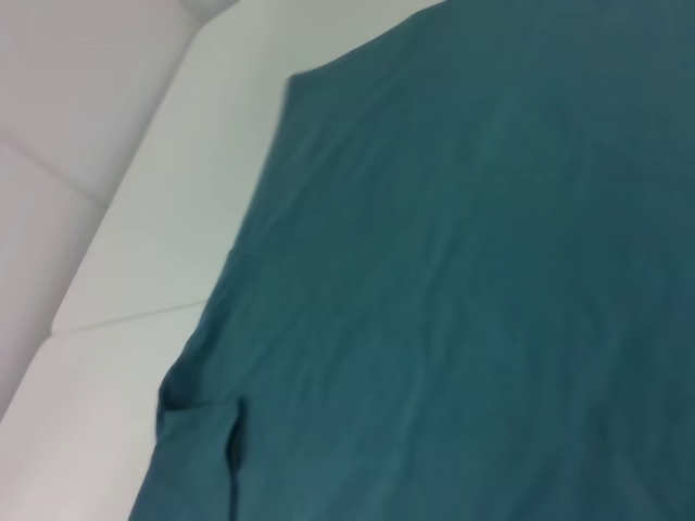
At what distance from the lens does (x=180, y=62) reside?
1141 millimetres

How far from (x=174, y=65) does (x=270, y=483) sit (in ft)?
2.862

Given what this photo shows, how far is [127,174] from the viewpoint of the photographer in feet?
3.335

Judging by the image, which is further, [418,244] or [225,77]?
[225,77]

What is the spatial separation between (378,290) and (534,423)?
0.172 m

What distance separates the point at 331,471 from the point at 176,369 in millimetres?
222

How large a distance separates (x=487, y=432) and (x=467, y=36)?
1.242 ft

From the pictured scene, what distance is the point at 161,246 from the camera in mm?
791

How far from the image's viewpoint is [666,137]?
1.294ft

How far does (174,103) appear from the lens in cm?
105.1

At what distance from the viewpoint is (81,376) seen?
0.742 m

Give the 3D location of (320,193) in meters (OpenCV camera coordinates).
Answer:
(-0.031, -0.065, 0.615)

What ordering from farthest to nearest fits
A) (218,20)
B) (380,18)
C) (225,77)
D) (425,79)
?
1. (218,20)
2. (225,77)
3. (380,18)
4. (425,79)

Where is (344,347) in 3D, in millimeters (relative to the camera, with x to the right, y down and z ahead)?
(-7, 62, 479)

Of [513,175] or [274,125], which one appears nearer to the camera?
[513,175]

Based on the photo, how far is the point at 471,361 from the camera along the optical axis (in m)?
0.397

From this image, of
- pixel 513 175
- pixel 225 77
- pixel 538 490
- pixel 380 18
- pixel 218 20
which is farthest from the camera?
pixel 218 20

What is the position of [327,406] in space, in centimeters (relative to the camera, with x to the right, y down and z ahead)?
(-1.8, 10.0, 45.8)

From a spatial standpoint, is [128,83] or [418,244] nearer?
[418,244]

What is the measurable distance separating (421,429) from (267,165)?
16.08 inches

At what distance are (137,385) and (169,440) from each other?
12.5 cm

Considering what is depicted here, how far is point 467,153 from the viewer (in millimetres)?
507

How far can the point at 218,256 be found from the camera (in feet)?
2.237
